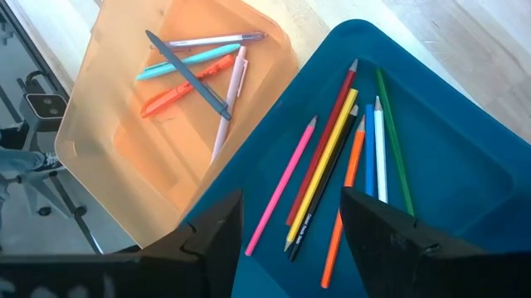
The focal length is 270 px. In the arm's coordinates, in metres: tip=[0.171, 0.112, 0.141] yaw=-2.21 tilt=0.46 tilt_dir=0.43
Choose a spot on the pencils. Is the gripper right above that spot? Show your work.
Pencils: at (332, 163)
Going straight down, the gripper lands at: (342, 148)
Offset right in the picture ≈ -0.009 m
Offset up in the picture ≈ -0.015 m
Picture right, in the arm's axes = (cos(yaw), sin(yaw)) = (cos(-2.21), sin(-2.21)) = (-0.597, -0.803)
Picture up, in the arm's axes = (-sin(yaw), cos(yaw)) = (0.803, -0.597)
Move = offset right × picture right + offset up × picture up = -0.009 × (-0.597, -0.803) + (-0.015) × (0.803, -0.597) = (-0.007, 0.016) m
Goal = tip + move = (0.171, 0.112) + (-0.007, 0.016) = (0.164, 0.128) m
Distance to move = √((-0.007)² + 0.016²) = 0.017 m
Lined up (within 0.02 m)? 0.017 < 0.02, so yes
